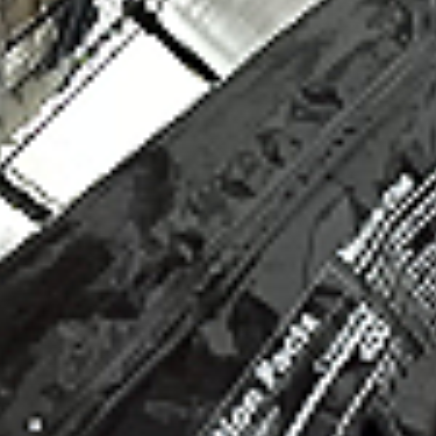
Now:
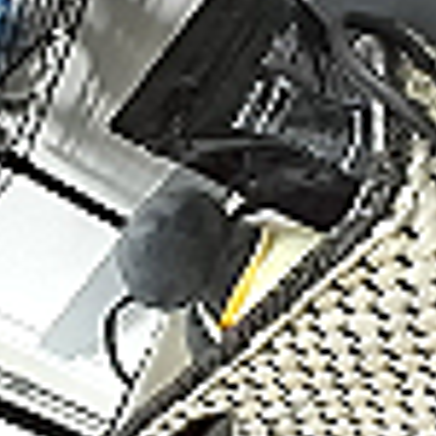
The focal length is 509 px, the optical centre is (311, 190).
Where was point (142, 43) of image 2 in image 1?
out of view
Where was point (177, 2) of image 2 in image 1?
out of view
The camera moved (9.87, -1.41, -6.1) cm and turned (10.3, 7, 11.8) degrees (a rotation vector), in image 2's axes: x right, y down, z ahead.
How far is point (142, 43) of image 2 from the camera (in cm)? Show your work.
Same point in image 1: out of view, so can't triangulate
Depth ~ 65.5 cm
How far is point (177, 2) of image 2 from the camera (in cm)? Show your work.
Same point in image 1: out of view, so can't triangulate
Depth ~ 58.9 cm
